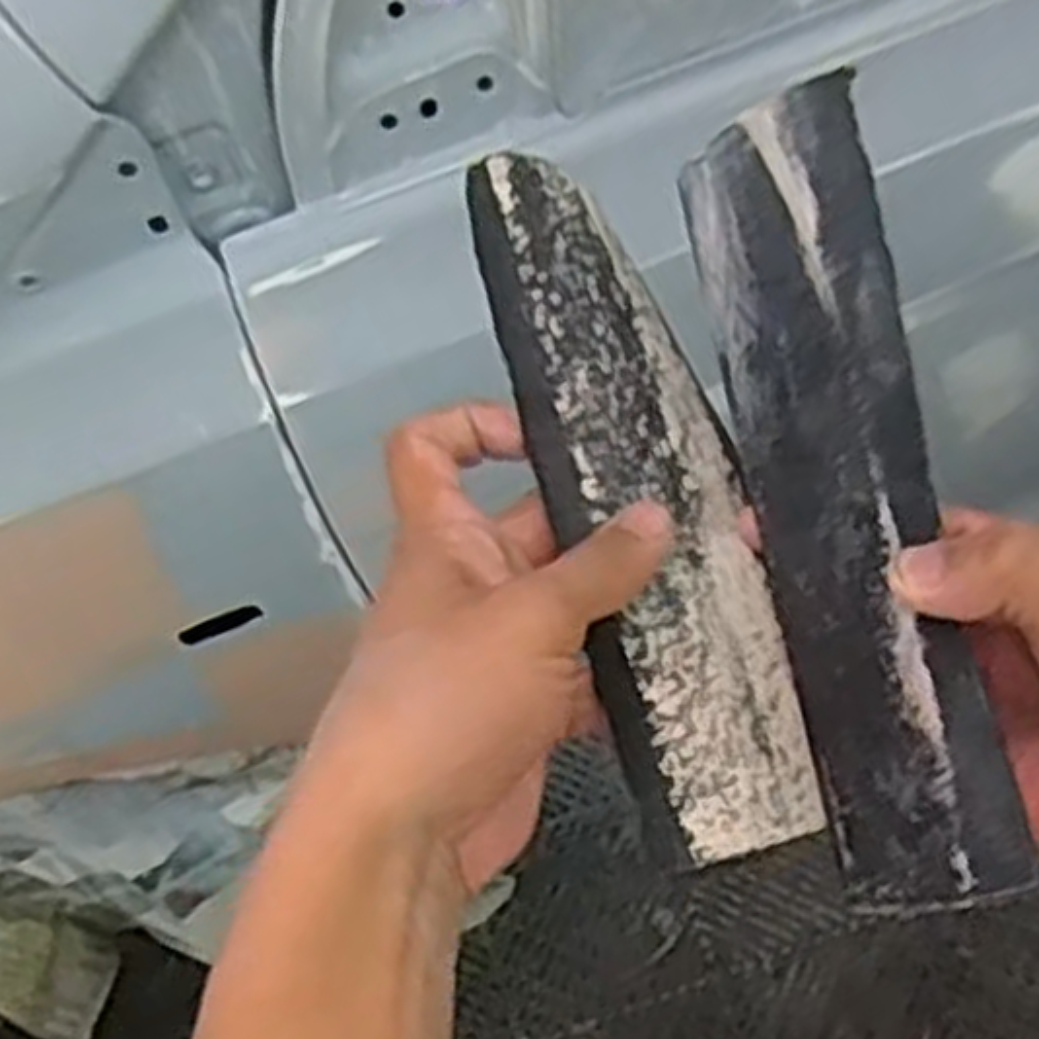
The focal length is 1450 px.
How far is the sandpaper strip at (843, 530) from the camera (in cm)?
42.0
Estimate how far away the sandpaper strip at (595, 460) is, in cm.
44.7
